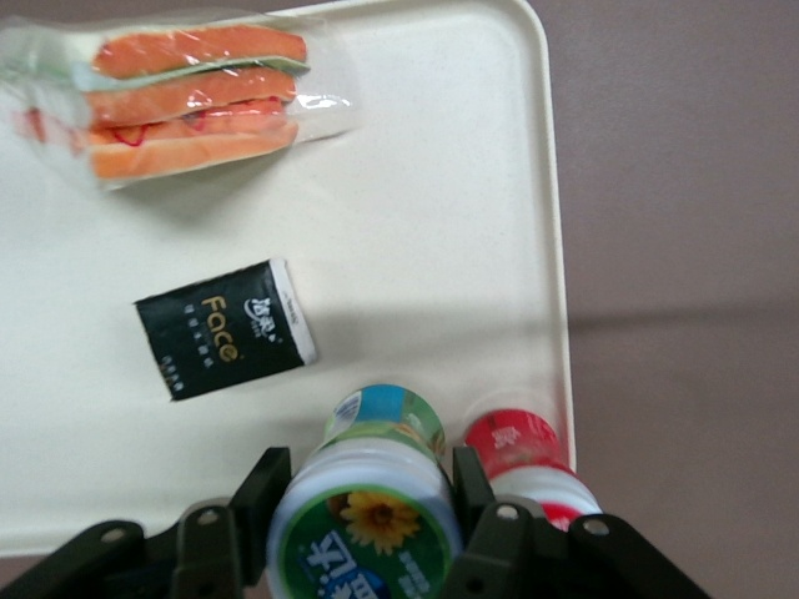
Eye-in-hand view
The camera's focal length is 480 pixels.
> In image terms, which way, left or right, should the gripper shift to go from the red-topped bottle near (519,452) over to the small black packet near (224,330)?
left
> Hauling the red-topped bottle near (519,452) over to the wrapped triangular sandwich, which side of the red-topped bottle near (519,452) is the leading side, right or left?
left
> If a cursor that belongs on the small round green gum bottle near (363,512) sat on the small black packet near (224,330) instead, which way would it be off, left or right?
left
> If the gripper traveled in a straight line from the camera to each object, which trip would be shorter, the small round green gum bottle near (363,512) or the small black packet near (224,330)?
the small round green gum bottle
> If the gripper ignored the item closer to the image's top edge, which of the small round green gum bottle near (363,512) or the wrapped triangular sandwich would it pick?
the small round green gum bottle
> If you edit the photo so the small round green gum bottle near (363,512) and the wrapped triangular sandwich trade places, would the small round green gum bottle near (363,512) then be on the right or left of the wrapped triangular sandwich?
left
